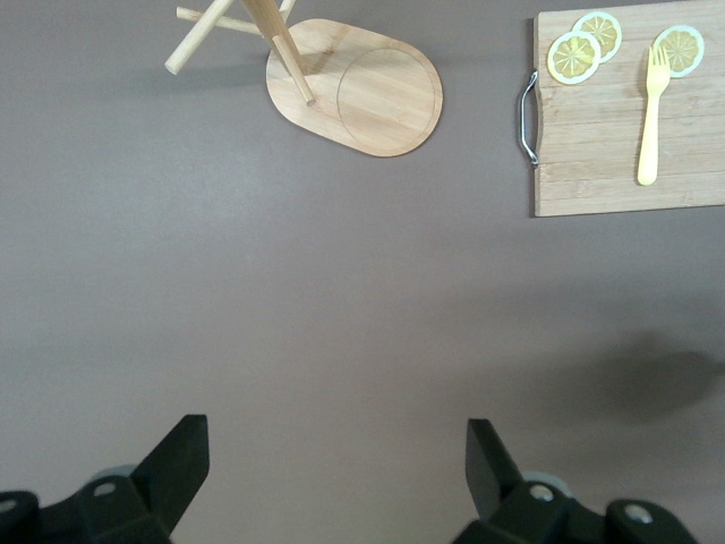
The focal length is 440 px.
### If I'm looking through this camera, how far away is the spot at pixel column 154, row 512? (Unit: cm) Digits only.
11.6

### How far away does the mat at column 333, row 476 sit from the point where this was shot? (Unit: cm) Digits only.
62.6

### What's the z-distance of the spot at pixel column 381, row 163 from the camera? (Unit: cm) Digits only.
55.6

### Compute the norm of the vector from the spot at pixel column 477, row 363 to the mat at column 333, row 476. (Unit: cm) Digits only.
26.1

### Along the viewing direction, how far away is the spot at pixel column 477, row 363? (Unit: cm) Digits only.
59.6

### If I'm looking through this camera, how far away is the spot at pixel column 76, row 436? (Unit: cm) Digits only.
61.9

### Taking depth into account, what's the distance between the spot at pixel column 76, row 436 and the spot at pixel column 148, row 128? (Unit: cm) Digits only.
44.2

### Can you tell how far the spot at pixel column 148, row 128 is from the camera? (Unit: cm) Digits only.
55.1

